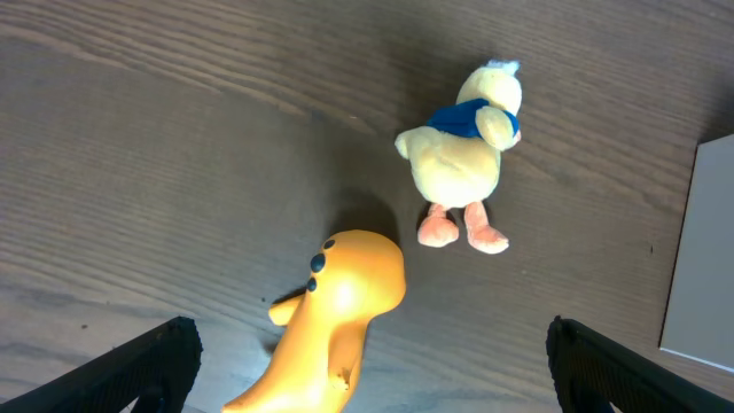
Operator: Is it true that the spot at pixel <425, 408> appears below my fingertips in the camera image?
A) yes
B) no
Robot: A) yes
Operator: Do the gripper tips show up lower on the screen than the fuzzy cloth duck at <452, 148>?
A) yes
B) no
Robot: A) yes
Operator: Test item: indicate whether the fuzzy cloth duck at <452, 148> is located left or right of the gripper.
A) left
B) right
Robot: B) right
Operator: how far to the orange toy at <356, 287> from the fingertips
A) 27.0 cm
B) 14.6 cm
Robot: B) 14.6 cm
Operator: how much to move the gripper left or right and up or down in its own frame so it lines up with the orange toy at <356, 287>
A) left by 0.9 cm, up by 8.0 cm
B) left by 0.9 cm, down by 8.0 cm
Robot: B) left by 0.9 cm, down by 8.0 cm
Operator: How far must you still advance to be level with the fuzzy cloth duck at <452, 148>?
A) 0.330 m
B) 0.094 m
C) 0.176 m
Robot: C) 0.176 m
